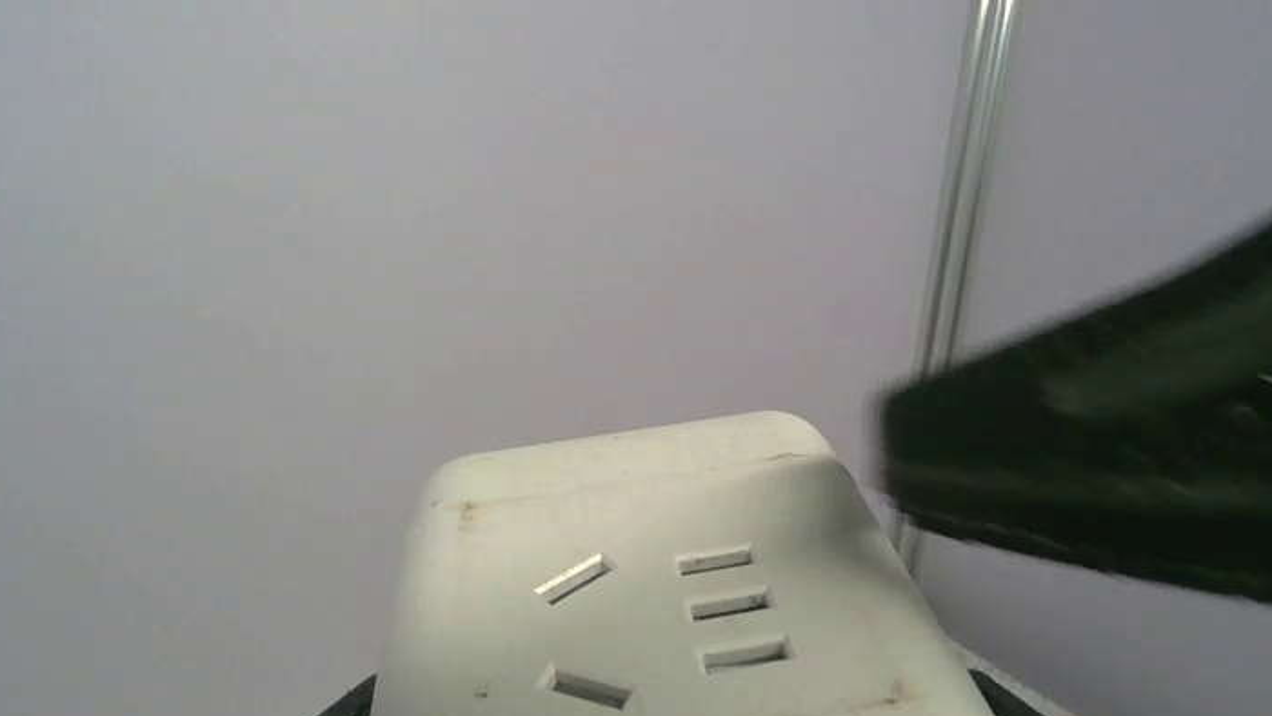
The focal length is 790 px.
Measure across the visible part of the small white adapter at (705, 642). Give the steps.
Real size ≈ 5.3 cm
Edges: (391, 642), (947, 642)
Size in the image = 947 − 391 = 556 px
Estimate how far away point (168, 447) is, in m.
0.468
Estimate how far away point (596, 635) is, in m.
0.073
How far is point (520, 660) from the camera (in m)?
0.072
